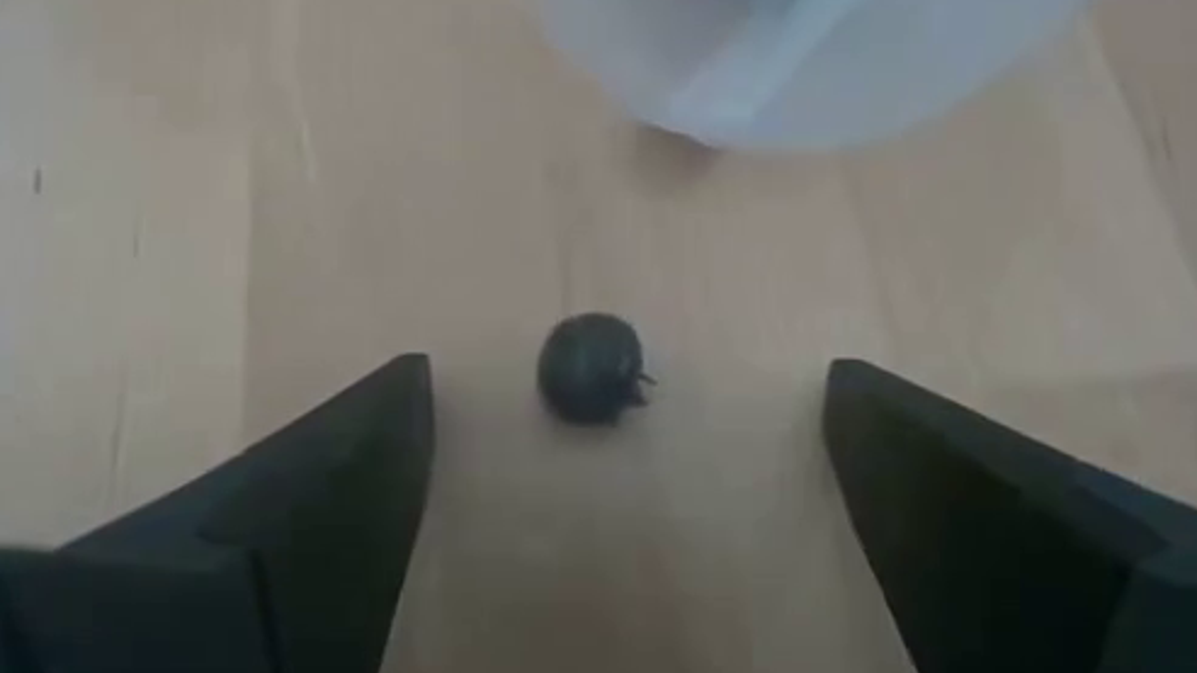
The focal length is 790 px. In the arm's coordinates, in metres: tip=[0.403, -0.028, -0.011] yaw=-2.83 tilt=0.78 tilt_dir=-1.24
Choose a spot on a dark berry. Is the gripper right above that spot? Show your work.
Dark berry: at (591, 365)
Where the gripper would land: (641, 420)
Gap right in the picture ≈ -0.007 m
Gap up in the picture ≈ 0.008 m
Picture right, in the arm's axes = (cos(yaw), sin(yaw)) = (cos(-2.83), sin(-2.83)) = (-0.952, -0.307)
Picture up, in the arm's axes = (-sin(yaw), cos(yaw)) = (0.307, -0.952)
Move = gap right × picture right + gap up × picture up = -0.007 × (-0.952, -0.307) + 0.008 × (0.307, -0.952) = (0.009, -0.005) m
Goal = tip + move = (0.403, -0.028) + (0.009, -0.005) = (0.412, -0.033) m
Length of the move = √(0.009² + (-0.005)²) = 0.010 m
Lined up (within 0.02 m)? 0.010 < 0.02, so yes
